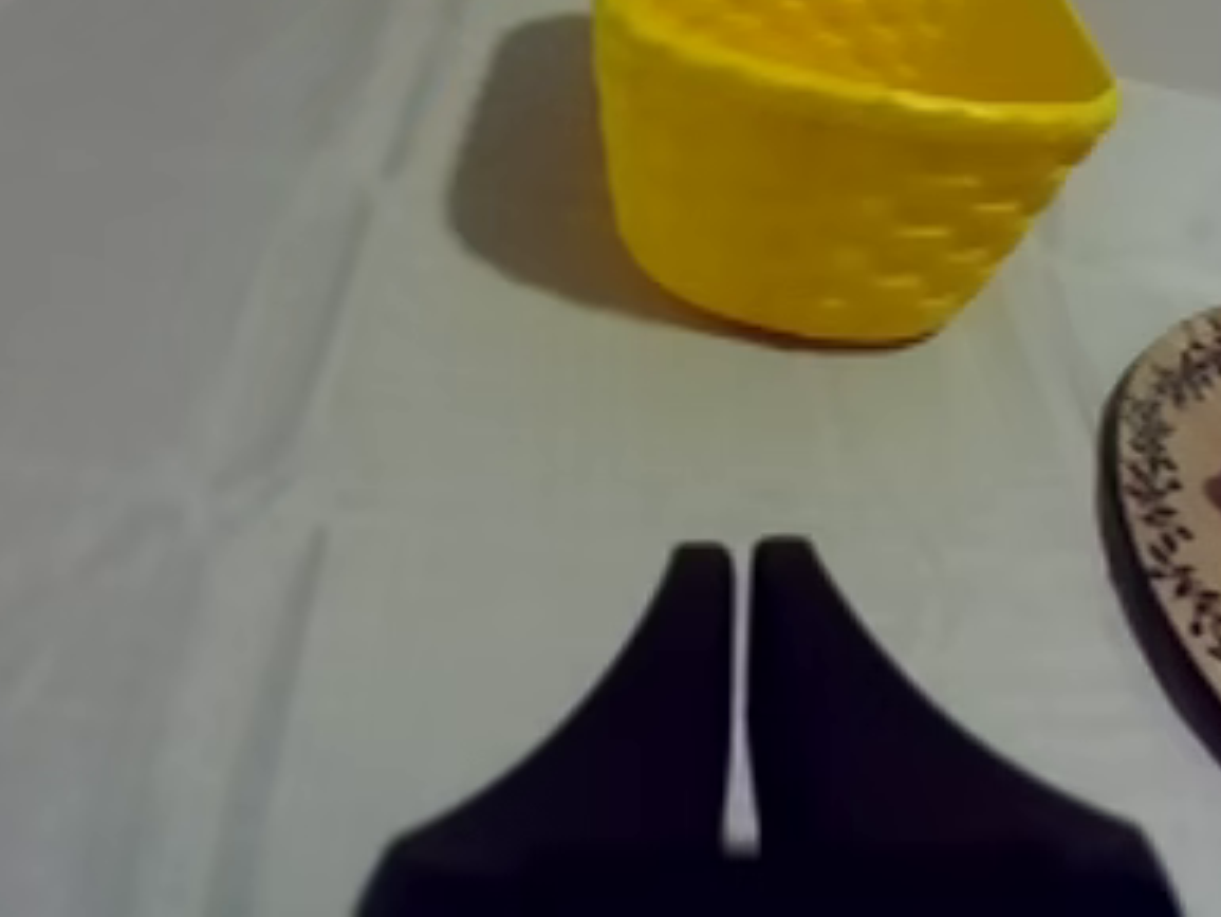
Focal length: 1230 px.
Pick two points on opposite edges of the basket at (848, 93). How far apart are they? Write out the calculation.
Real size ≈ 16.5 cm
Opposite edges: (598, 47), (1069, 164)
Size in pixels = √((1069 - 598)² + (164 - 47)²) = 485 px
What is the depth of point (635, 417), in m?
0.409
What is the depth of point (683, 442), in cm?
40.4
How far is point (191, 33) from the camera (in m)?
0.549
